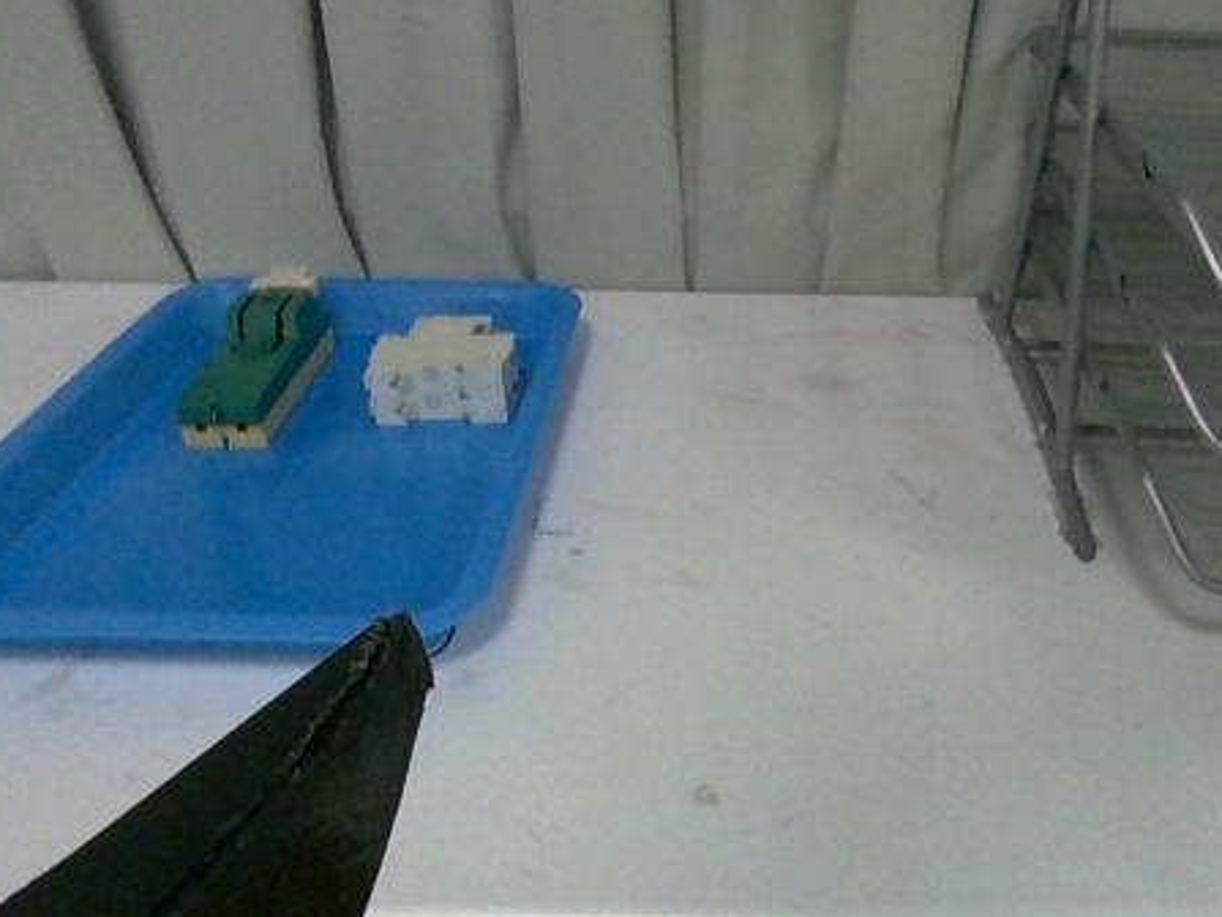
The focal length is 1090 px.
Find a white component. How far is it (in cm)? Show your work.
Position in the image: (451, 369)
Opposite edges: (366, 372), (516, 368)
Size in pixels = sqrt((516 - 366)**2 + (372 - 368)**2) = 150 px
Actual size ~ 8.2 cm
Distance = focal length * actual size / size in pixels = 1090 * 8.2 / 150 = 59.6 cm
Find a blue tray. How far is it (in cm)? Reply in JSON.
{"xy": [91, 533], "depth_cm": 52.6}
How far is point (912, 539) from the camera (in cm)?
53.6
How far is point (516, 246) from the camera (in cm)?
73.5
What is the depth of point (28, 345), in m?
0.683
